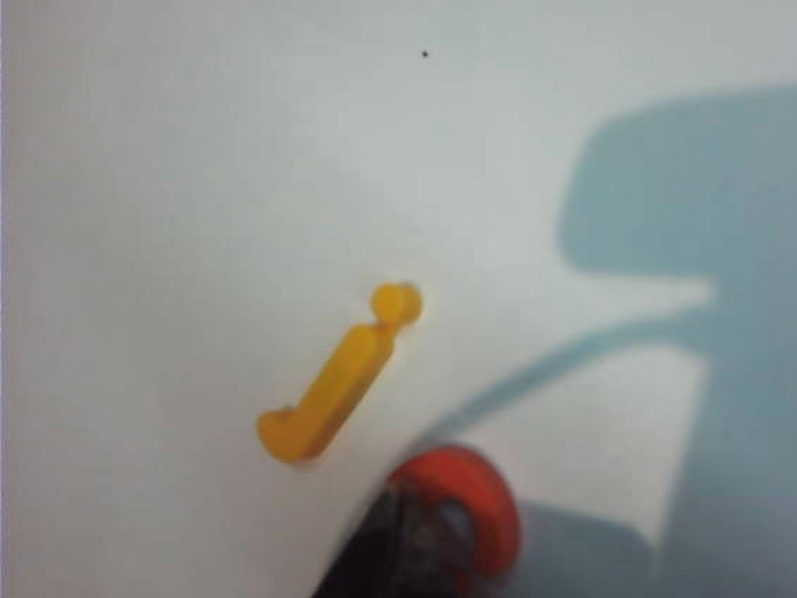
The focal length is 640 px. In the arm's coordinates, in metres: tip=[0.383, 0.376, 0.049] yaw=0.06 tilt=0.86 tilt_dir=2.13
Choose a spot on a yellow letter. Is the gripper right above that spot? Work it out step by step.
Yellow letter: pixel (336, 378)
Spot straight below the gripper: (417, 501)
Error right in the picture ≈ -0.017 m
Error up in the picture ≈ 0.019 m
Picture right, in the arm's axes = (cos(yaw), sin(yaw)) = (cos(0.06), sin(0.06)) = (0.998, 0.060)
Picture up, in the arm's axes = (-sin(yaw), cos(yaw)) = (-0.060, 0.998)
Move = error right × picture right + error up × picture up = -0.017 × (0.998, 0.060) + 0.019 × (-0.060, 0.998) = (-0.018, 0.018) m
New position = tip + move = (0.383, 0.376) + (-0.018, 0.018) = (0.365, 0.394) m
Distance to move = √((-0.018)² + 0.018²) = 0.025 m
Lined up (within 0.02 m)? 0.025 ≥ 0.02, so no
